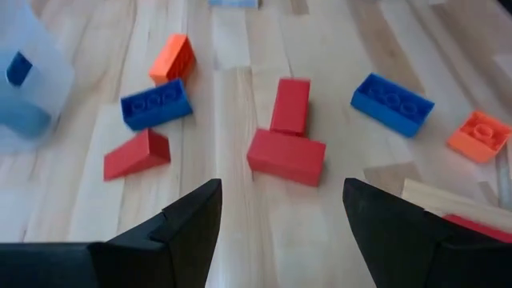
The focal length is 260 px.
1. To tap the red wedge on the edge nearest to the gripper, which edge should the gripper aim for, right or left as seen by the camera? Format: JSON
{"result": "right"}
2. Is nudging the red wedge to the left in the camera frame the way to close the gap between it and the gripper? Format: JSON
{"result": "no"}
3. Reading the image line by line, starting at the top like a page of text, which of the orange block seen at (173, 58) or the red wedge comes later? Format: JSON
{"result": "the red wedge"}
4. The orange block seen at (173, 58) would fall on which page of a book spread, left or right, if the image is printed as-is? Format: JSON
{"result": "left"}
